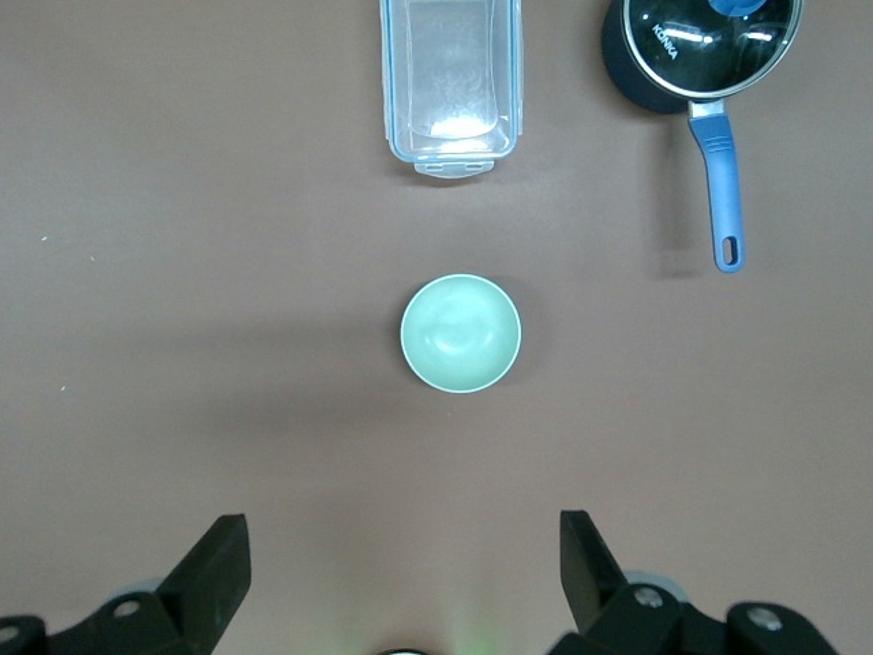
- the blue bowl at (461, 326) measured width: 14 cm
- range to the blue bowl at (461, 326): 64 cm
